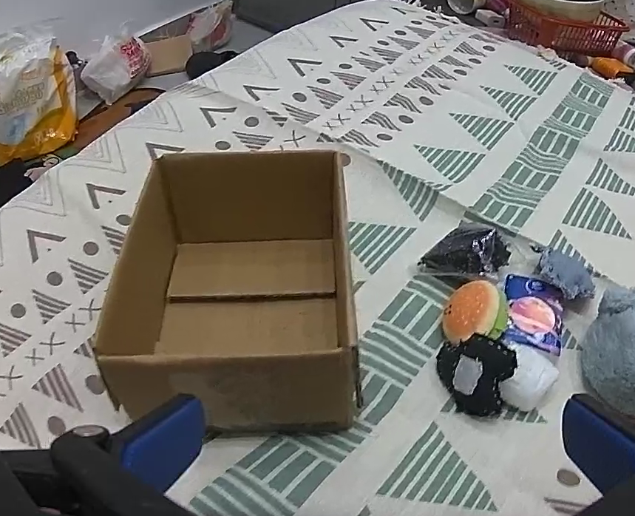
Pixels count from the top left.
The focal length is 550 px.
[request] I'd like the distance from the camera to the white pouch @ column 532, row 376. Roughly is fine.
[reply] Around 36 centimetres
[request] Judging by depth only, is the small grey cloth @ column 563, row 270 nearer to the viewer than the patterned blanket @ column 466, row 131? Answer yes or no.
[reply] Yes
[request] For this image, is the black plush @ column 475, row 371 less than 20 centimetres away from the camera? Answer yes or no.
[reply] No
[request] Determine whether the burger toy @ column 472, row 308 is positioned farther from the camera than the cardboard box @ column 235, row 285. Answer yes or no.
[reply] No
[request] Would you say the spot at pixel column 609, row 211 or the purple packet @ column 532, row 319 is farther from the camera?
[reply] The spot at pixel column 609, row 211
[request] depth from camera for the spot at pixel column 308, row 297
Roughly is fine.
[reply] Around 44 centimetres
